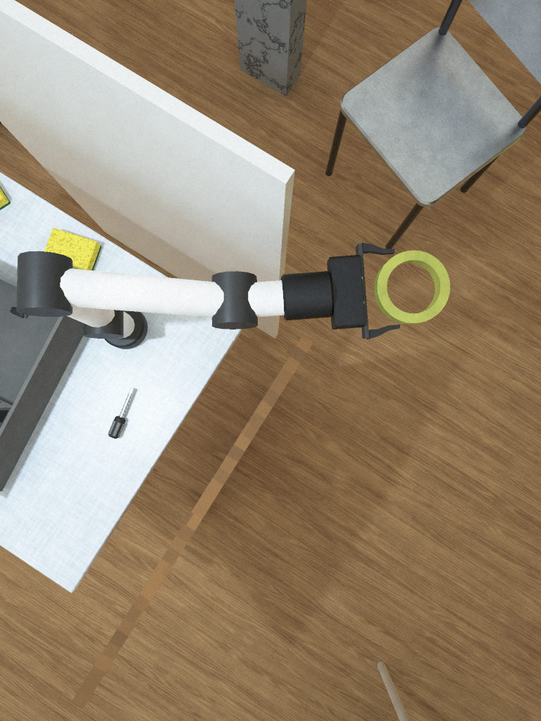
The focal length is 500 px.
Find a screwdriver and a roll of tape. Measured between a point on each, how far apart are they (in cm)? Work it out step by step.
Screwdriver: pixel (120, 419), depth ≈ 97.5 cm
Roll of tape: pixel (437, 275), depth ≈ 71.2 cm
Gap in the image plane ≈ 58.1 cm
Depth gap = 97.5 - 71.2 = 26.3 cm
Straight-line distance = sqrt(gap in the image plane^2 + depth gap^2) = sqrt(58.1^2 + 26.3^2) = 63.8 cm
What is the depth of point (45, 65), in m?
0.682
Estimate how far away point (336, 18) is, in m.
2.041
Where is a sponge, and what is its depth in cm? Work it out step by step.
Location: (74, 248)
Edge pixels: (48, 242), (96, 258)
Apparent size = sqrt((96 - 48)^2 + (258 - 242)^2) = 51 px
Actual size ≈ 9.9 cm
Distance = focal length * actual size / apparent size = 500 * 9.9 / 51 = 97.1 cm
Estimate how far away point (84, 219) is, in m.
1.964
